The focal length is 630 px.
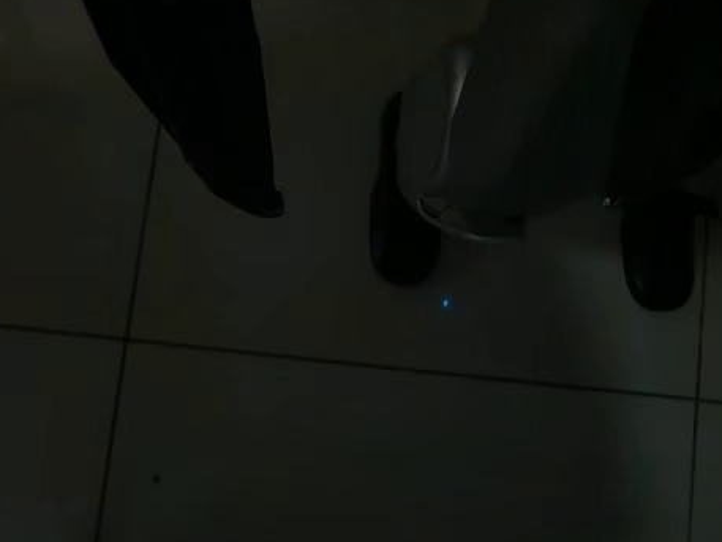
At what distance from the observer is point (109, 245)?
2.062ft

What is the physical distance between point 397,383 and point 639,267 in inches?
10.86

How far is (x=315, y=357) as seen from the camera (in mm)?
618

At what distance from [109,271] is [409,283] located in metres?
0.297

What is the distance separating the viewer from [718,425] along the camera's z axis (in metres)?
0.626

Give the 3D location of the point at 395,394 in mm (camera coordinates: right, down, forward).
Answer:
(35, 122, 617)

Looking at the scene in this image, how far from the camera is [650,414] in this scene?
2.046ft

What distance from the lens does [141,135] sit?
2.105ft

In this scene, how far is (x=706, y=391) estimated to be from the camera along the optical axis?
627mm

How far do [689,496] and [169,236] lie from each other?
59.2 cm

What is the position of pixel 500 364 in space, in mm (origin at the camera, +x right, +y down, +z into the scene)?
(140, 94, 621)

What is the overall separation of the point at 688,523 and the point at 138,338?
58.7 centimetres

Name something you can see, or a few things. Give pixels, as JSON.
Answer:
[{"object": "floor tiles", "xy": [392, 489]}]

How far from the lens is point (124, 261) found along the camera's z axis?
0.627 meters

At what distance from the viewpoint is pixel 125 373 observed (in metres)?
0.616
